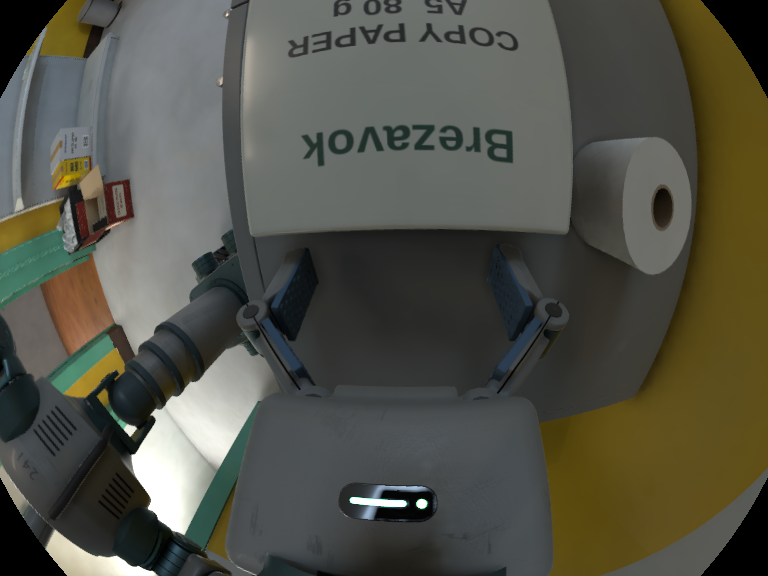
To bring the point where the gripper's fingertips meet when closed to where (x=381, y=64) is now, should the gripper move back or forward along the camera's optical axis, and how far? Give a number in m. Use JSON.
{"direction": "back", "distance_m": 0.060}

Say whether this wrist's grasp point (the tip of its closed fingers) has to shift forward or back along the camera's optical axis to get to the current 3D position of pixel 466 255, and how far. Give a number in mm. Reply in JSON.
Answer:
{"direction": "forward", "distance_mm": 19}

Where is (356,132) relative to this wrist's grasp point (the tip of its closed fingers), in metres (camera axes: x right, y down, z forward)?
(-0.020, -0.047, -0.047)

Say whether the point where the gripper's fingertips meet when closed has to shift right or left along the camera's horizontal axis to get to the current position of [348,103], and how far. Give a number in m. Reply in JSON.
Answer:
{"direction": "left", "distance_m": 0.024}

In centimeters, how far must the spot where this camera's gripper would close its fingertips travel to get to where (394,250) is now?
2.4

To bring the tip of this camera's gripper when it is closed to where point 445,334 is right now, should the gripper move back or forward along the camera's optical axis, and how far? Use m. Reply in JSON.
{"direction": "forward", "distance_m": 0.042}

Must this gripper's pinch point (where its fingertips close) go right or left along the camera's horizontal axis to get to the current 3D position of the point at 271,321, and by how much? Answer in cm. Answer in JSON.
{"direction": "left", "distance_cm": 5.7}

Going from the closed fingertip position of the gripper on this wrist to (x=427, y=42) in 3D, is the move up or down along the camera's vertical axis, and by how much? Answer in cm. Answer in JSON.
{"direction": "up", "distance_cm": 8.5}

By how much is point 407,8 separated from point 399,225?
0.331ft

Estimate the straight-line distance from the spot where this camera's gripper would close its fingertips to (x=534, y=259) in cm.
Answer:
9.1

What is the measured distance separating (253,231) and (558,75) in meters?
0.158

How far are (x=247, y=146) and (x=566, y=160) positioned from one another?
0.140 meters

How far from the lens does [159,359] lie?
1.206ft

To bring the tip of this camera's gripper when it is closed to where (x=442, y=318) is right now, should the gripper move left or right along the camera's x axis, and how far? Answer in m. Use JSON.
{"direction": "right", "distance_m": 0.031}

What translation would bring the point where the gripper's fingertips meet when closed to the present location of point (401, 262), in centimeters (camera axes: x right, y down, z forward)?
(0.1, -0.2, 2.4)

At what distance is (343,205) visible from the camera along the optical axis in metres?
0.100

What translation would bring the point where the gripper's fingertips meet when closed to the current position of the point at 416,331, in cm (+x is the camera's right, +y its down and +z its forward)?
(1.3, 4.4, 4.3)

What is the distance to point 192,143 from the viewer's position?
0.839 m

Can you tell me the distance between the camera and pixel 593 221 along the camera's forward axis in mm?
111

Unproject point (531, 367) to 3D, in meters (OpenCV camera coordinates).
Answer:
(0.052, 0.028, 0.078)
